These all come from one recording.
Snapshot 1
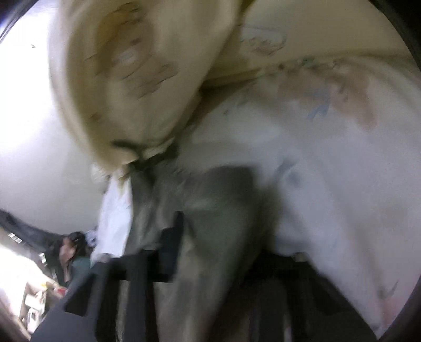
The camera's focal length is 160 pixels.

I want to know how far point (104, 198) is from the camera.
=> 116.8 cm
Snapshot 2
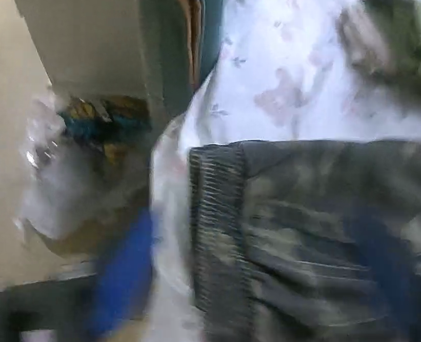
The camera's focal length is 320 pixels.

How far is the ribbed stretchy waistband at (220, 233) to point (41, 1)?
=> 55.9 cm
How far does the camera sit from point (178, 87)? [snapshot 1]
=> 11.1 cm
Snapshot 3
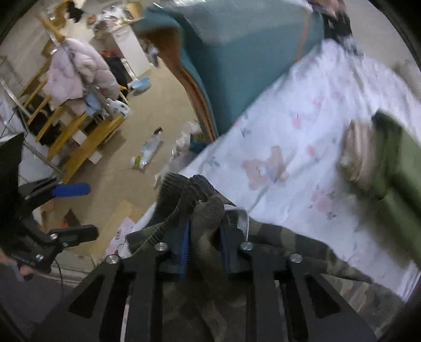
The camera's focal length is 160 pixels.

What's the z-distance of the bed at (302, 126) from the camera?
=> 20.7 cm
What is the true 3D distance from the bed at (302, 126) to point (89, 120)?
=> 179.0 cm
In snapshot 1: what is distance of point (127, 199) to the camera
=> 34.8 cm
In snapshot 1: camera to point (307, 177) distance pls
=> 6.5 cm
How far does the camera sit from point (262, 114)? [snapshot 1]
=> 10.3 cm
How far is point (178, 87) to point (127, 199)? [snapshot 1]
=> 31.2 cm
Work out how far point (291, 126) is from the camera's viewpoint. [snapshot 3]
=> 21.0 cm
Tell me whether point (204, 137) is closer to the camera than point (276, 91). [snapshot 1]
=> no
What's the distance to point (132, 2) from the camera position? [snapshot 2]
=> 46.5 cm
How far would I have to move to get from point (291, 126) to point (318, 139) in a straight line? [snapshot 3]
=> 4.9 cm
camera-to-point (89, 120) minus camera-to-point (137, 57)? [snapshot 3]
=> -22.4 cm
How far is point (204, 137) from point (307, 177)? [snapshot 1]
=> 10.8 cm
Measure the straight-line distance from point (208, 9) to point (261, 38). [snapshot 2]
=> 11.0 cm
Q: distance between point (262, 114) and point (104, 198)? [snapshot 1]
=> 140.4 cm
